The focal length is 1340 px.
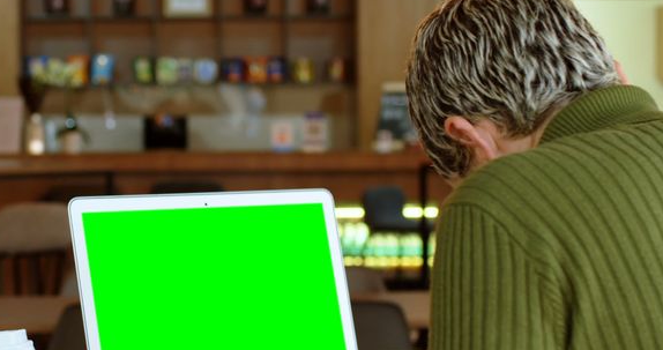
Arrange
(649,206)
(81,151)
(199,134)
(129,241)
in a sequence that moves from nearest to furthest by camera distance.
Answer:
1. (649,206)
2. (129,241)
3. (81,151)
4. (199,134)

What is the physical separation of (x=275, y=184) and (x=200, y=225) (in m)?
6.49

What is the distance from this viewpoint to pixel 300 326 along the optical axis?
2004 millimetres

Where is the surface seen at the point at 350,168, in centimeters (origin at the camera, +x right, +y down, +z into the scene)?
(12, -4, 851)

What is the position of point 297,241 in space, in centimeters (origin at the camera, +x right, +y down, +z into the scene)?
(-5, 10, 203)

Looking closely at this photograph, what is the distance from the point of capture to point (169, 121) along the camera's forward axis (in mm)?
10271

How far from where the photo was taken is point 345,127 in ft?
34.9

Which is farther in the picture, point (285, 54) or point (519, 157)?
point (285, 54)

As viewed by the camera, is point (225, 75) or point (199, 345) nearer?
point (199, 345)

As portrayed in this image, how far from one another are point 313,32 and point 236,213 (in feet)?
28.8

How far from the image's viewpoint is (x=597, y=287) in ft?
3.88

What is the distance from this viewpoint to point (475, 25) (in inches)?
54.0

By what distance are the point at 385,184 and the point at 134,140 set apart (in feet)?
8.70

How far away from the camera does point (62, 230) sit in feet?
20.9

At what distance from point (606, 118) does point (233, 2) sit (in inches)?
371

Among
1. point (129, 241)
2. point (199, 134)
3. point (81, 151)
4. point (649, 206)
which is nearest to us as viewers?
point (649, 206)

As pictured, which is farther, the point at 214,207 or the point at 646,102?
the point at 214,207

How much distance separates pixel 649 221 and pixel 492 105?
24 cm

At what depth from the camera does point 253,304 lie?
1977mm

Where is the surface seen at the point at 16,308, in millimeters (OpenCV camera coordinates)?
(-1045, 446, 4404)

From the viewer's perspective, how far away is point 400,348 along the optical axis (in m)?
3.93

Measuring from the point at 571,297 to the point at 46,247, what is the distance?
17.9ft

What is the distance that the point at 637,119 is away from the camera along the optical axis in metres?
1.34
